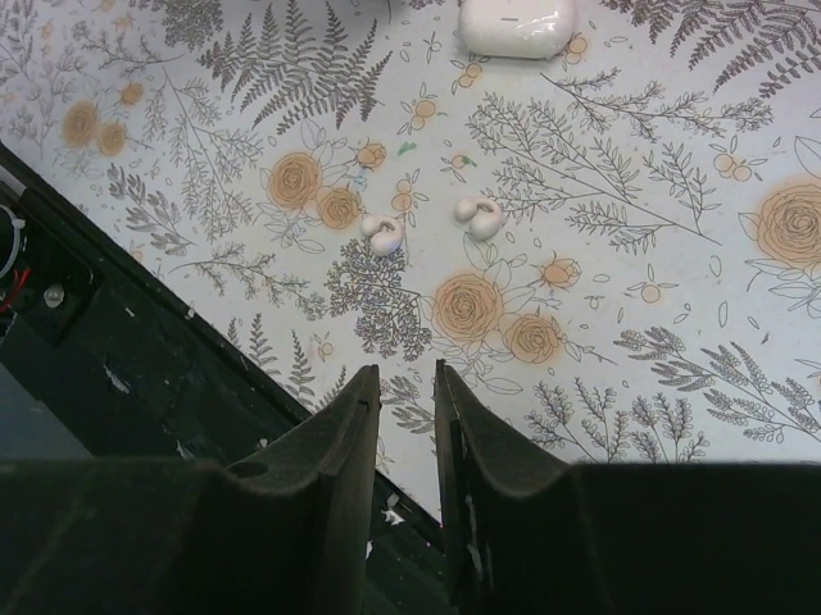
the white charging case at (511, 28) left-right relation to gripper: right
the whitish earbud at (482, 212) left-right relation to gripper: right
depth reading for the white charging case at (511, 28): 278 mm
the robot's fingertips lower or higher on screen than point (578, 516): higher
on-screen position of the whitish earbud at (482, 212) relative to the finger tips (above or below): above
